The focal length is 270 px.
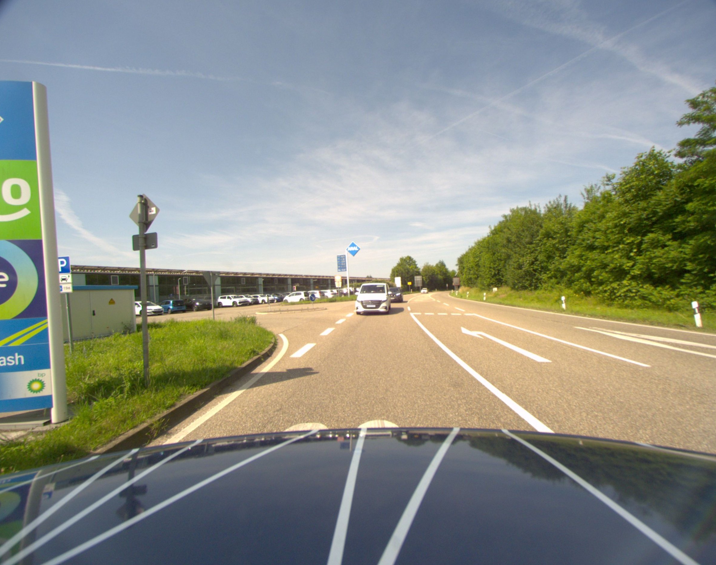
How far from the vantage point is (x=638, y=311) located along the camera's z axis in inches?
550

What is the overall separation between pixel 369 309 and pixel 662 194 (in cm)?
1593

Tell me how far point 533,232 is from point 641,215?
472 inches

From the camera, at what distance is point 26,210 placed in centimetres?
309

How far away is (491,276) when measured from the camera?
3757 cm

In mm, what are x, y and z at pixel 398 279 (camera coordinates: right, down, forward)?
(10083, -532, 67912)

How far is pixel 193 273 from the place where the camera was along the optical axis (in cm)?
3850

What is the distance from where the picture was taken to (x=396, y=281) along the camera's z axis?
223 feet

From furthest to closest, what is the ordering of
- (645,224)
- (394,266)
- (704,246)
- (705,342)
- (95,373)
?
(394,266) → (645,224) → (704,246) → (705,342) → (95,373)

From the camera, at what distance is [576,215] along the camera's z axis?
22859mm

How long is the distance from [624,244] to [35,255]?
23.3 m

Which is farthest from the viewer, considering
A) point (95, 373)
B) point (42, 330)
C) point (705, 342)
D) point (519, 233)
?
point (519, 233)

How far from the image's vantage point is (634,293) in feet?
48.8

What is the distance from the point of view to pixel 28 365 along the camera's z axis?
3044mm

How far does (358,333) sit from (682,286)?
1684 cm

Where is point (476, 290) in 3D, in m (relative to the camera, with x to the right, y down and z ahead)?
(19.43, 1.34, 44.35)

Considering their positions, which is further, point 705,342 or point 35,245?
point 705,342

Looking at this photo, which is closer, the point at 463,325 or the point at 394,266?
the point at 463,325

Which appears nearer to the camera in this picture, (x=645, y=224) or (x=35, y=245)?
(x=35, y=245)

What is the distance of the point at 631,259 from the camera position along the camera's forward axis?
15.6 meters

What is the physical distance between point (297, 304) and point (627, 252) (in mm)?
28898

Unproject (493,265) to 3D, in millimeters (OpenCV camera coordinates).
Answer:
(18162, -2261, 36248)

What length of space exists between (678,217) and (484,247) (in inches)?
1072
